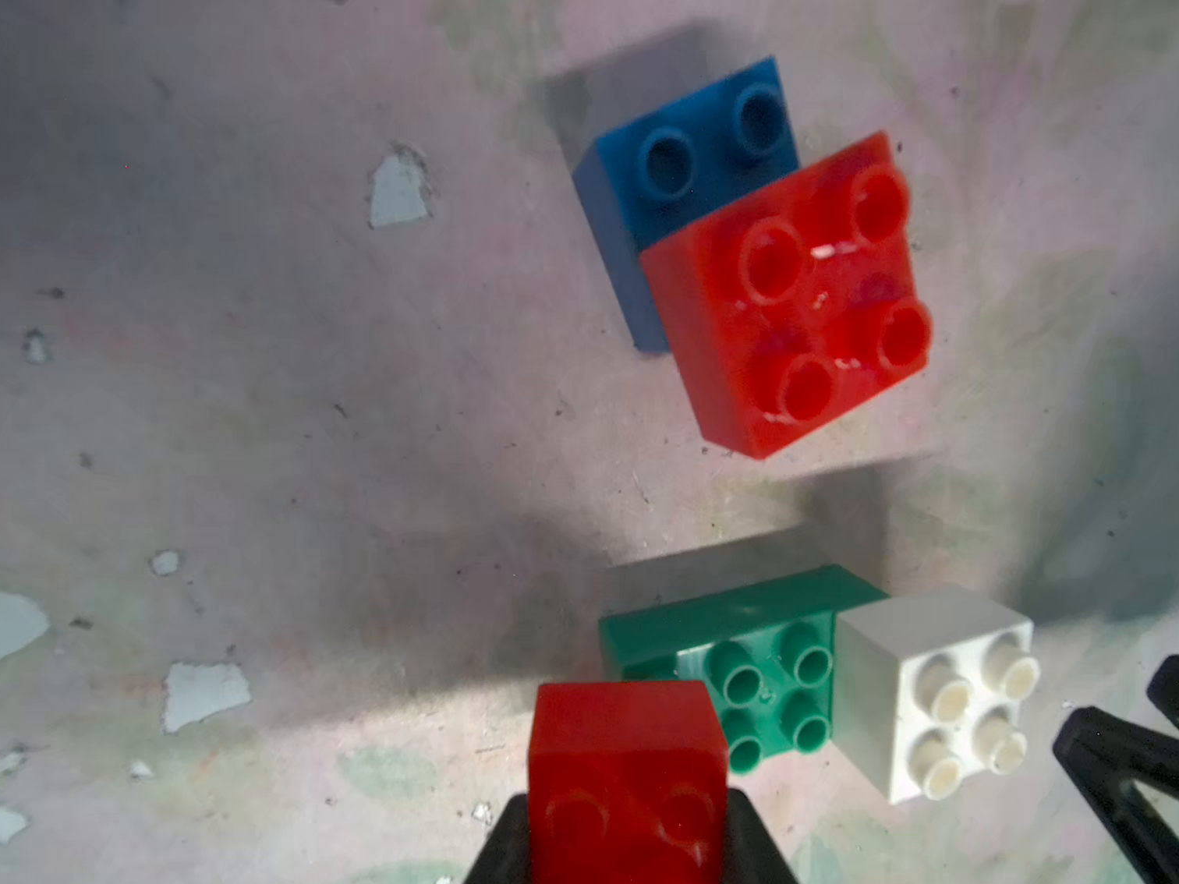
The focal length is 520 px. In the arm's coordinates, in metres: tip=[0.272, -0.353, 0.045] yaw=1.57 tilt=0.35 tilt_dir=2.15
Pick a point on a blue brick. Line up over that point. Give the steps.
Blue brick: at (672, 160)
Where the gripper would land: (627, 797)
Gap right in the picture: about 0.009 m
Gap up in the picture: about 0.098 m
Picture right, in the arm's axes = (cos(yaw), sin(yaw)) = (cos(1.57), sin(1.57)) = (0.001, 1.000)
Picture up, in the arm's axes = (-sin(yaw), cos(yaw)) = (-1.000, 0.001)
Move = gap right * picture right + gap up * picture up = 0.009 * (0.001, 1.000) + 0.098 * (-1.000, 0.001) = (-0.098, 0.009) m
Target = tip + move = (0.272, -0.353) + (-0.098, 0.009) = (0.174, -0.344) m
Distance to move = sqrt((-0.098)^2 + 0.009^2) = 0.098 m
Lined up already (within 0.02 m)? 0.098 >= 0.02, so no
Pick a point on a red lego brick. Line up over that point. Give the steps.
Red lego brick: at (628, 778)
Where the gripper would land: (627, 797)
Gap right in the picture: about -0.004 m
Gap up in the picture: about 0.015 m
Picture right, in the arm's axes = (cos(yaw), sin(yaw)) = (cos(1.57), sin(1.57)) = (0.001, 1.000)
Picture up, in the arm's axes = (-sin(yaw), cos(yaw)) = (-1.000, 0.001)
Move = gap right * picture right + gap up * picture up = -0.004 * (0.001, 1.000) + 0.015 * (-1.000, 0.001) = (-0.015, -0.004) m
Target = tip + move = (0.272, -0.353) + (-0.015, -0.004) = (0.257, -0.357) m
Distance to move = sqrt((-0.015)^2 + (-0.004)^2) = 0.016 m
Lined up already (within 0.02 m)? 0.016 < 0.02, so yes
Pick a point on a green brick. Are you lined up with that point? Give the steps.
Green brick: at (761, 670)
Where the gripper would land: (627, 797)
Gap right in the picture: about 0.032 m
Gap up in the picture: about 0.012 m
Picture right, in the arm's axes = (cos(yaw), sin(yaw)) = (cos(1.57), sin(1.57)) = (0.001, 1.000)
Picture up, in the arm's axes = (-sin(yaw), cos(yaw)) = (-1.000, 0.001)
Move = gap right * picture right + gap up * picture up = 0.032 * (0.001, 1.000) + 0.012 * (-1.000, 0.001) = (-0.012, 0.032) m
Target = tip + move = (0.272, -0.353) + (-0.012, 0.032) = (0.260, -0.321) m
Distance to move = sqrt((-0.012)^2 + 0.032^2) = 0.034 m
Lined up (within 0.02 m)? 0.034 >= 0.02, so no
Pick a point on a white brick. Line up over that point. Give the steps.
White brick: at (939, 697)
Where the gripper would land: (627, 797)
Gap right in the picture: about 0.054 m
Gap up in the picture: about 0.017 m
Picture right, in the arm's axes = (cos(yaw), sin(yaw)) = (cos(1.57), sin(1.57)) = (0.001, 1.000)
Picture up, in the arm's axes = (-sin(yaw), cos(yaw)) = (-1.000, 0.001)
Move = gap right * picture right + gap up * picture up = 0.054 * (0.001, 1.000) + 0.017 * (-1.000, 0.001) = (-0.017, 0.054) m
Target = tip + move = (0.272, -0.353) + (-0.017, 0.054) = (0.255, -0.299) m
Distance to move = sqrt((-0.017)^2 + 0.054^2) = 0.057 m
Lined up already (within 0.02 m)? 0.057 >= 0.02, so no
